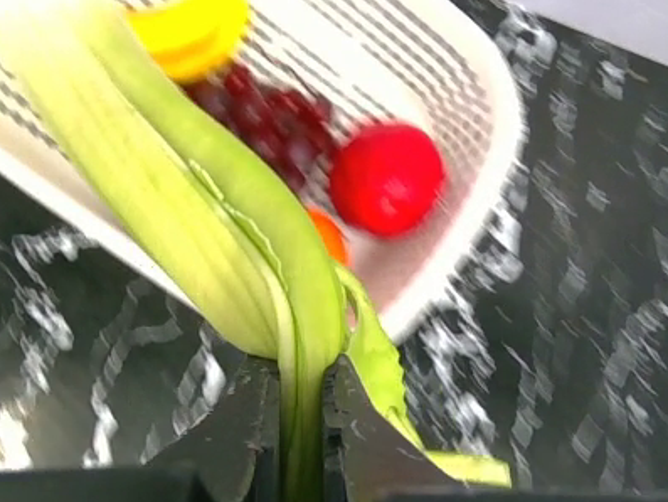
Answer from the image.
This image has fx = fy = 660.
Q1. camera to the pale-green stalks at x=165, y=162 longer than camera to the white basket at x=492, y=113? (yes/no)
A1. No.

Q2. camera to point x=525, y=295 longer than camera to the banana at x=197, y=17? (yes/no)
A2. Yes.

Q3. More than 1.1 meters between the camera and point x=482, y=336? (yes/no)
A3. No.

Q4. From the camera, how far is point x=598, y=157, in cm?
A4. The camera is 52.5 centimeters from point x=598, y=157.

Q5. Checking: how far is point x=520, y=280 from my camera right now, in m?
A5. Somewhere near 0.489 meters.

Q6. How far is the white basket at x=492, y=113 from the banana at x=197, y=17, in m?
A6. approx 0.190 meters

